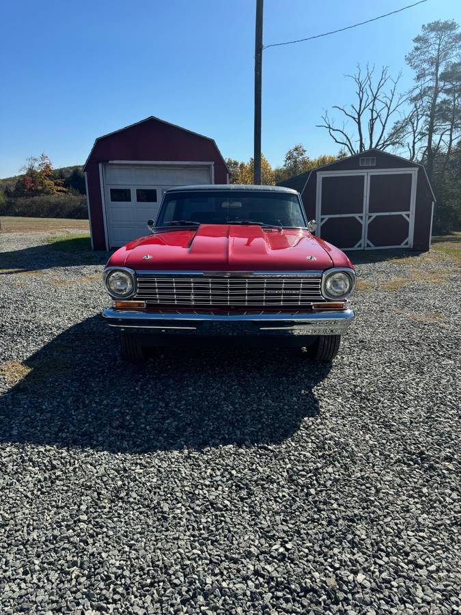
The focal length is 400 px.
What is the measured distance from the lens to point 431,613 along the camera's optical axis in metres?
1.53

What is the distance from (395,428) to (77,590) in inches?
85.8

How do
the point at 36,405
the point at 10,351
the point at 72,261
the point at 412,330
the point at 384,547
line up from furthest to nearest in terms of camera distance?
1. the point at 72,261
2. the point at 412,330
3. the point at 10,351
4. the point at 36,405
5. the point at 384,547

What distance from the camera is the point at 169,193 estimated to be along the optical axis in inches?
192

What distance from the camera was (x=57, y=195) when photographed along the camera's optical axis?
4006 cm

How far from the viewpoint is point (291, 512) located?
6.73ft

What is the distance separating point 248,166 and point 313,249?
59.8 m

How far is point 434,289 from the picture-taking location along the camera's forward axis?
775 centimetres

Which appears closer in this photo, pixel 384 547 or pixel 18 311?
pixel 384 547

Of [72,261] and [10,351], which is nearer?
[10,351]

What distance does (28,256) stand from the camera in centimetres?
1180

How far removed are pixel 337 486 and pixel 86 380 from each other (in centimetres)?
231

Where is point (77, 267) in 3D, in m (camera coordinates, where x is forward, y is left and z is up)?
(9.87, 3.75, 0.98)

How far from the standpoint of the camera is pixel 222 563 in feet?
5.75

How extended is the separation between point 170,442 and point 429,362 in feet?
9.11

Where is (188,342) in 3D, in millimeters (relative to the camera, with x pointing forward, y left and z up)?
(3307, 342, -283)

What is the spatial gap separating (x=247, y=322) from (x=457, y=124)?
104 feet

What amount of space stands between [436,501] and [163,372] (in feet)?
7.69

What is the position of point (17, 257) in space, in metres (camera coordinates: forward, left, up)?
(11.63, 6.16, 1.45)

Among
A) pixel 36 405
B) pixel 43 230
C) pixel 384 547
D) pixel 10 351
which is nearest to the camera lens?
pixel 384 547

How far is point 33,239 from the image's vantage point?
16547mm

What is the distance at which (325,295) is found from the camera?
3322mm

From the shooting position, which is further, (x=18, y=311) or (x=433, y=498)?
(x=18, y=311)
